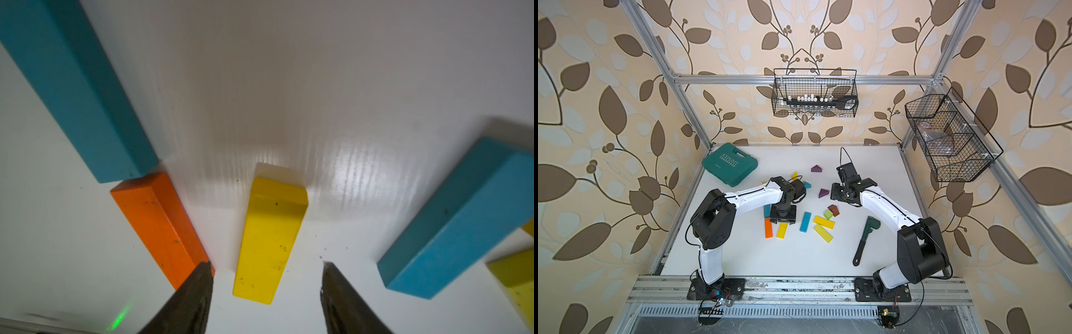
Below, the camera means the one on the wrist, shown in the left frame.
What depth would a depth sensor at the camera report for the yellow bar at 272,220? Use meters. Digits only.

0.10

How far apart are point 285,282 and the yellow bar at 272,220 in real space, point to point? Use meters. Digits only.

0.08

Which of point 285,282 and point 203,90 is at the front, depth-wise?

point 203,90

For this image, determine the depth of point 66,174. Use meters. Digits only.

0.12

